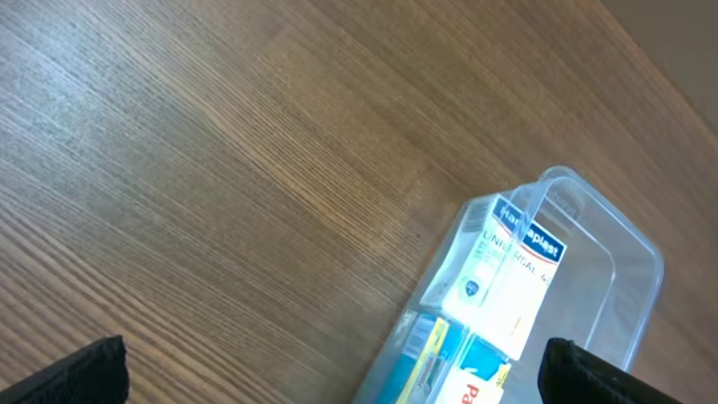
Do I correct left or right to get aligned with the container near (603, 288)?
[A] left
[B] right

[B]

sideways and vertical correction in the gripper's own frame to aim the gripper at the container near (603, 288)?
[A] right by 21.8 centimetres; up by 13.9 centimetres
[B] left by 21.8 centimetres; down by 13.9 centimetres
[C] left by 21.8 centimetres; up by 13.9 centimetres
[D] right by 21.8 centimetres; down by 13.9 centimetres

[D]

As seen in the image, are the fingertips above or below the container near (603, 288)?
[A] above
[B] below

[B]

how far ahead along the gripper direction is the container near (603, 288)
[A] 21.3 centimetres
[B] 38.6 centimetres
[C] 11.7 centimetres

[A]

